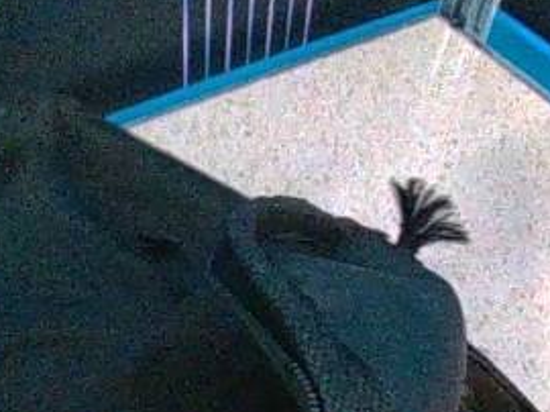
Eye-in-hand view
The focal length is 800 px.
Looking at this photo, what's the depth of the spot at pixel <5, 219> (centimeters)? approx. 35.3 cm
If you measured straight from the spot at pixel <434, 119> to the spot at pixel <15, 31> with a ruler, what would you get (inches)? approx. 11.4 in
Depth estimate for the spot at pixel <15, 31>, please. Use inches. approx. 18.8 in
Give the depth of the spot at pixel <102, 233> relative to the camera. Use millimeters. approx. 353 mm
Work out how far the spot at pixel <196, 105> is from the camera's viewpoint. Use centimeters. approx. 56.1 cm
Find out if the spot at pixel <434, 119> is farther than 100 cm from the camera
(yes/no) no
